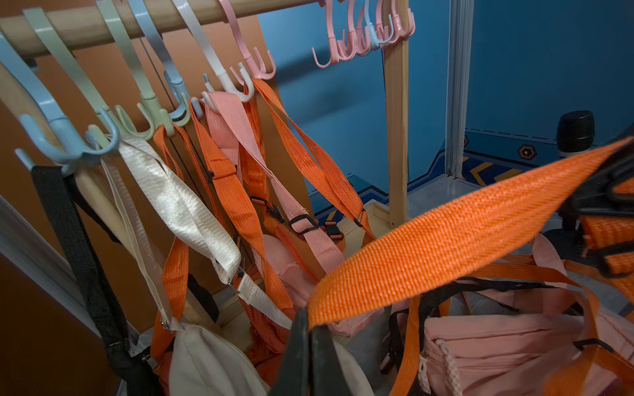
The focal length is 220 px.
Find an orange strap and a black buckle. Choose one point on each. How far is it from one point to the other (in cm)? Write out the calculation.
Orange strap: at (324, 175), depth ≈ 33.5 cm
Black buckle: at (294, 220), depth ≈ 32.3 cm
Difference in the image plane ≈ 7.7 cm
Depth difference = 33.5 - 32.3 = 1.2 cm
Straight-line distance = √(difference in the image plane² + depth difference²) = √(7.7² + 1.2²) = 7.8 cm
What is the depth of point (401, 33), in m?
0.379
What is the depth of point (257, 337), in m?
0.444
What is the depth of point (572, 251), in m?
0.466
